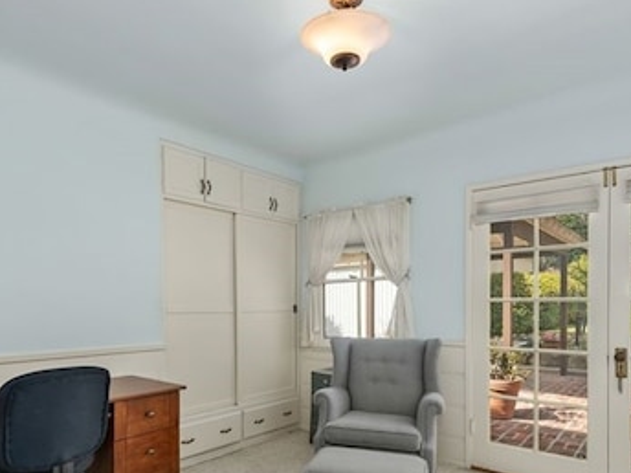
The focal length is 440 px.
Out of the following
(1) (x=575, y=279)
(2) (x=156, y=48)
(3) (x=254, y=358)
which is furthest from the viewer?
(3) (x=254, y=358)

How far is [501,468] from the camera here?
3068mm

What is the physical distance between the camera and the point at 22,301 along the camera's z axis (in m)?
2.46

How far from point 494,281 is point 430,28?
5.93 feet

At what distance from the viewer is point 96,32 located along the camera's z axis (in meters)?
2.30

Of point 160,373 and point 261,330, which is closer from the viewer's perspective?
point 160,373

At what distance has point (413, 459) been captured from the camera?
7.25 feet

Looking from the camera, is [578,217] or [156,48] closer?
[156,48]

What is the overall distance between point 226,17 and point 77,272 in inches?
68.8

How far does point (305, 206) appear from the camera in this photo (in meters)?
4.44

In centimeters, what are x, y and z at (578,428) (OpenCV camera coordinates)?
(171, 128, 286)

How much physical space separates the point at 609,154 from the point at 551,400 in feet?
5.35

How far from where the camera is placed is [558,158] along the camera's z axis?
314 centimetres

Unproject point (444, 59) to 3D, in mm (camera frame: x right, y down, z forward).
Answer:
(698, -945, 2636)

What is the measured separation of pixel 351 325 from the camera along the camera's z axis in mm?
4019

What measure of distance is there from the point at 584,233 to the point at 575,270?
0.80 feet

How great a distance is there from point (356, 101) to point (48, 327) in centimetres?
245

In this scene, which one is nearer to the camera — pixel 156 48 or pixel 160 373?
pixel 156 48

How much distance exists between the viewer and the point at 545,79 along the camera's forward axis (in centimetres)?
290

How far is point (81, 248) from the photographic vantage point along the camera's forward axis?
109 inches

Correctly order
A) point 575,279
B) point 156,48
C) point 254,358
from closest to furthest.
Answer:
point 156,48 → point 575,279 → point 254,358

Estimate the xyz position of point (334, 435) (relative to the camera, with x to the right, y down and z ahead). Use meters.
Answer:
(0.11, 1.28, 2.69)

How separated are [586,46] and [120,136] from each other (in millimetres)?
2818
